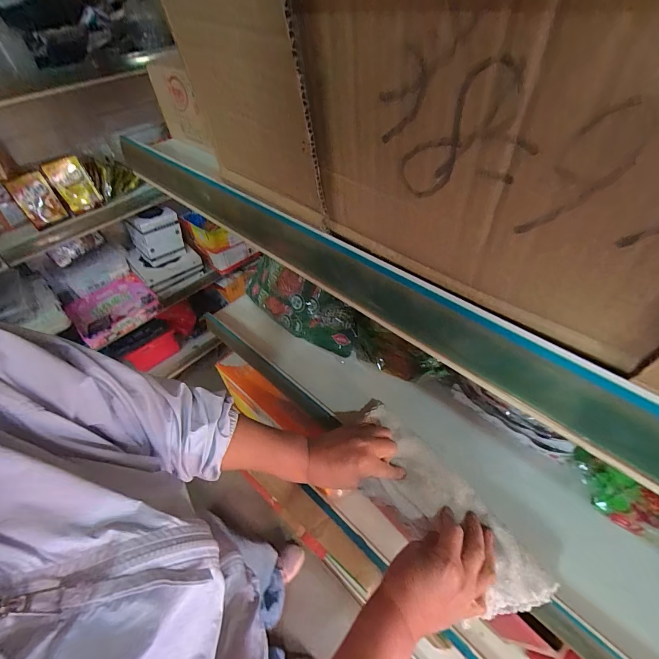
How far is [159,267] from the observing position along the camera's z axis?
1362mm

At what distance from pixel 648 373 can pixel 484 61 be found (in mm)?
164

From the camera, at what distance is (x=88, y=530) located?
21.0cm

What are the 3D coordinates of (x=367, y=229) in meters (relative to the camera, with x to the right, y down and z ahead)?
(0.030, -0.079, 0.262)

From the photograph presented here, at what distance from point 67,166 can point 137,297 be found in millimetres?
495

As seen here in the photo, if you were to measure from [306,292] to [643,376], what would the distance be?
514mm

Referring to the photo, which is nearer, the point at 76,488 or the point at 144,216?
the point at 76,488

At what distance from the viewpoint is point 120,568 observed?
0.673 ft

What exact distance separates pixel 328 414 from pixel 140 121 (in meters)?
1.165

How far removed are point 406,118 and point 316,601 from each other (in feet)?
4.466

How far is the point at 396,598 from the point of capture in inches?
13.54

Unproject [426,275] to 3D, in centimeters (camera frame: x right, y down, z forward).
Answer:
(7.0, -3.9, 24.0)

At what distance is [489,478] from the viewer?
0.478m

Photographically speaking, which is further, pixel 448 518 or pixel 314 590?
pixel 314 590

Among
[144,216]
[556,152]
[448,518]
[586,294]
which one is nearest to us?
[556,152]

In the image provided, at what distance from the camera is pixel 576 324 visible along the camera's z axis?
7.36 inches

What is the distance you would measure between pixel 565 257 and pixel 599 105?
69 mm

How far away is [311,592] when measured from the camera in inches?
43.91

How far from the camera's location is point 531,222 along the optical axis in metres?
0.169

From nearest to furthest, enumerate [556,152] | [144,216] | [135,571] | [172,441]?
[556,152] → [135,571] → [172,441] → [144,216]

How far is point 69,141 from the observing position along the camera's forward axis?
112.5cm

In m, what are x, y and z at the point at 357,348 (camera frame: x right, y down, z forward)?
(0.052, 0.035, 0.619)

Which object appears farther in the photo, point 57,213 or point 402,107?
point 57,213
